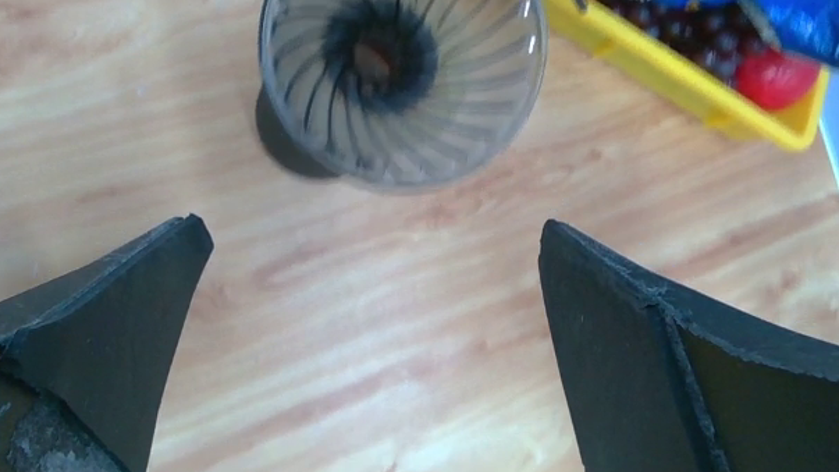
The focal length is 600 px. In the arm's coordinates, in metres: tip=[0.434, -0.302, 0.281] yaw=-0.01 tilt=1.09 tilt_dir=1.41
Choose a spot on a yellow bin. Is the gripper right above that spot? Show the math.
Yellow bin: at (596, 29)
Spot straight below the gripper: (252, 253)
Gap right in the image ~ 0.246 m
Gap up in the image ~ 0.173 m
Image right, in the arm's axes = (cos(yaw), sin(yaw)) = (cos(-0.01), sin(-0.01)) = (1.000, -0.010)
Image up, in the arm's axes = (-sin(yaw), cos(yaw)) = (0.010, 1.000)
Move = gap right * image right + gap up * image up = 0.246 * (1.000, -0.010) + 0.173 * (0.010, 1.000) = (0.248, 0.171) m
Target = tip + move = (0.434, -0.302) + (0.248, 0.171) = (0.682, -0.131) m
Length of the move = sqrt(0.248**2 + 0.171**2) = 0.301 m
Lined up (within 0.02 m)? 0.301 >= 0.02, so no
